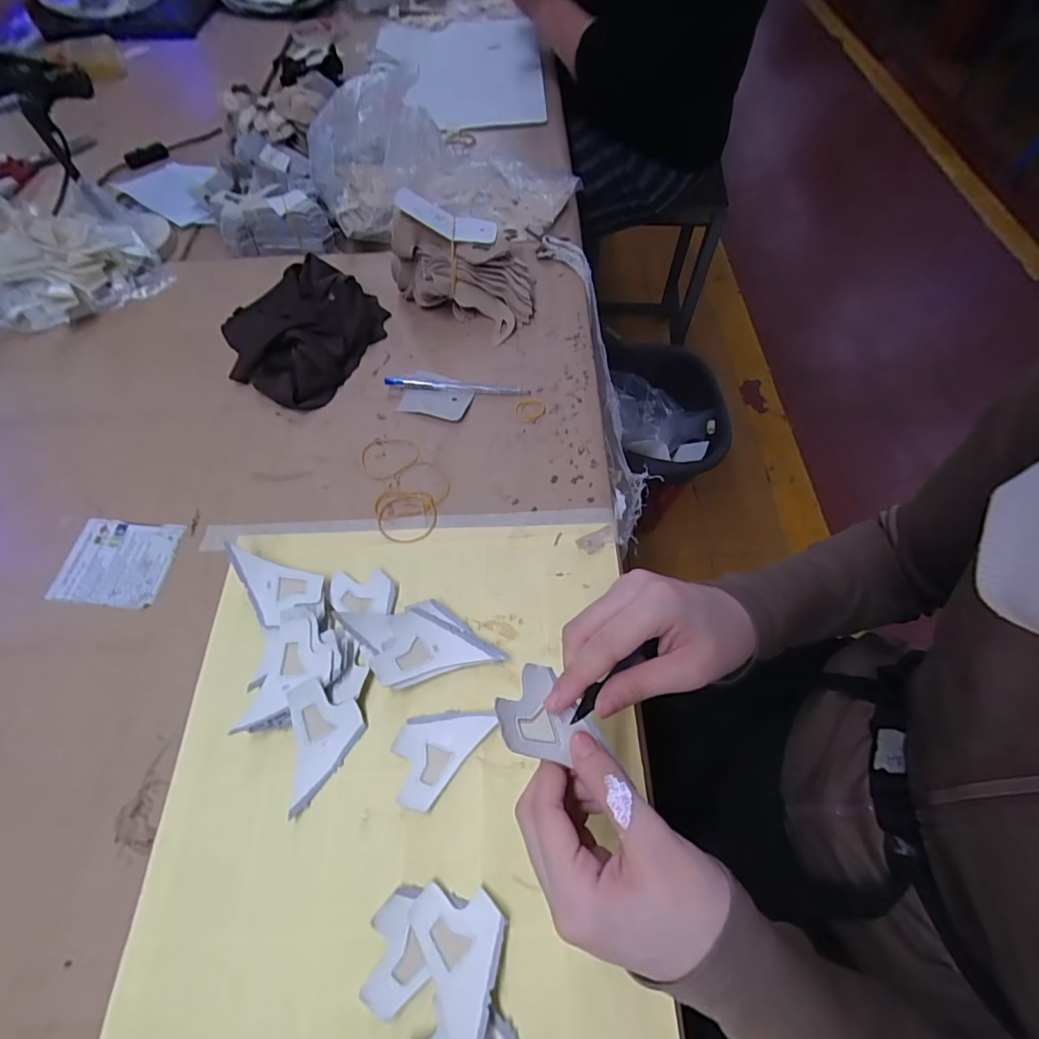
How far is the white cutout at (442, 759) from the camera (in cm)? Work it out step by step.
Endpoints: (491, 711), (411, 810)
Physical span ≈ 8.7 cm
Span in the image = √((491 - 411)² + (810 - 711)²) = 127 px
Focal length ≈ 490 px
Distance from the camera = focal length × physical span / span in the image = 490 × 8.7 / 127 = 33.6 cm
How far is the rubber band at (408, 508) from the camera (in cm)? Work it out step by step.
Endpoints: (375, 515), (437, 515)
Physical span ≈ 5.3 cm
Span in the image = 437 - 375 = 62 px
Distance from the camera = focal length × physical span / span in the image = 490 × 5.3 / 62 = 41.9 cm
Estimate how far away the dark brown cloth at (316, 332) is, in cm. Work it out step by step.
Endpoints: (351, 275), (254, 388)
Physical span ≈ 15.5 cm
Span in the image = √((351 - 254)² + (388 - 275)²) = 149 px
Distance from the camera = focal length × physical span / span in the image = 490 × 15.5 / 149 = 51.0 cm
